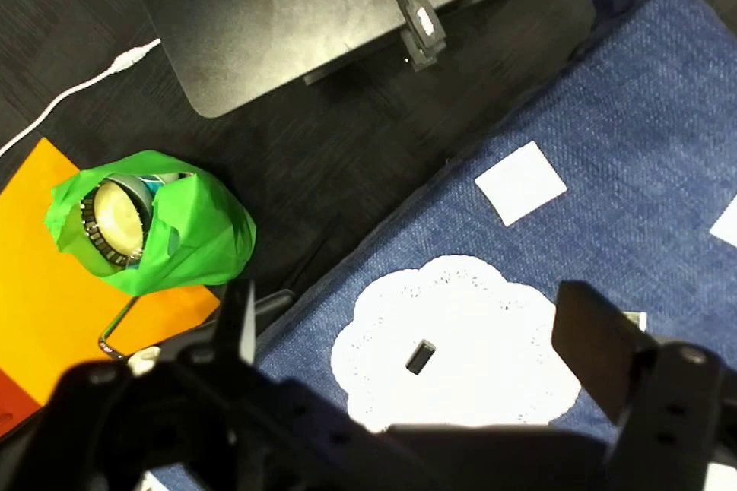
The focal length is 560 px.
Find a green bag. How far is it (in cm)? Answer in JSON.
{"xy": [199, 242], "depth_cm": 111.4}
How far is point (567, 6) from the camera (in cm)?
115.7
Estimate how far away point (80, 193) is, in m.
1.085
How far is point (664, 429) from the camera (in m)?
0.086
